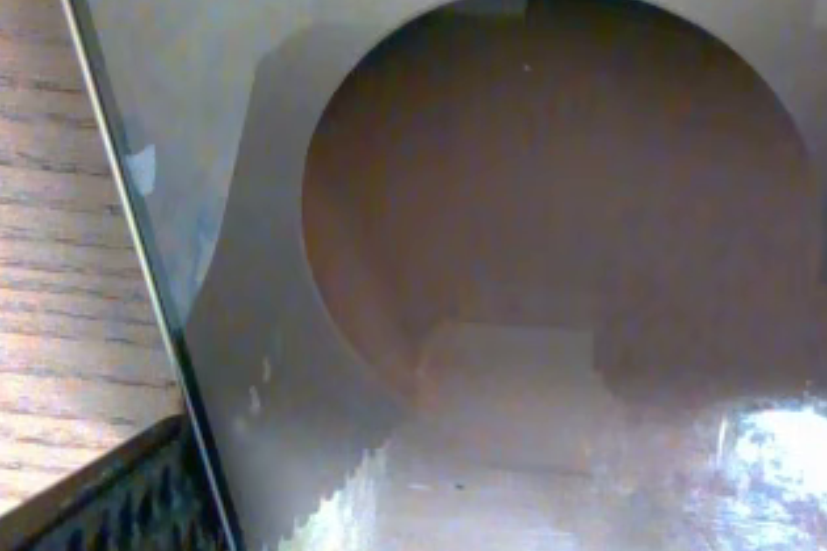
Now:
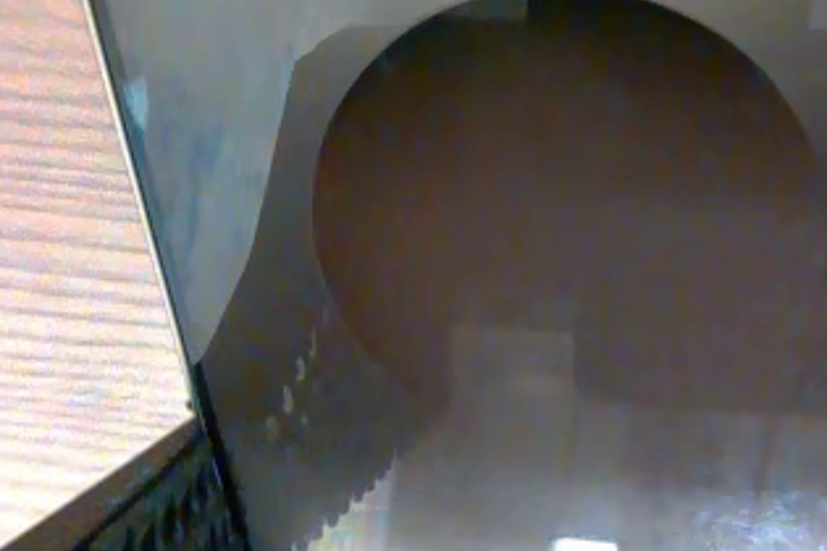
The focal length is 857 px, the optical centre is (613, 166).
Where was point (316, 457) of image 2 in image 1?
moved
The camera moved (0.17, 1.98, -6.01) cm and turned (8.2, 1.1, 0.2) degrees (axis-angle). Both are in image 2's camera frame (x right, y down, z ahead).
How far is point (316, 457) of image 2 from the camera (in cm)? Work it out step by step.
Match in image 1: it moved, so can't triangulate
Depth by eye ≈ 7.8 cm
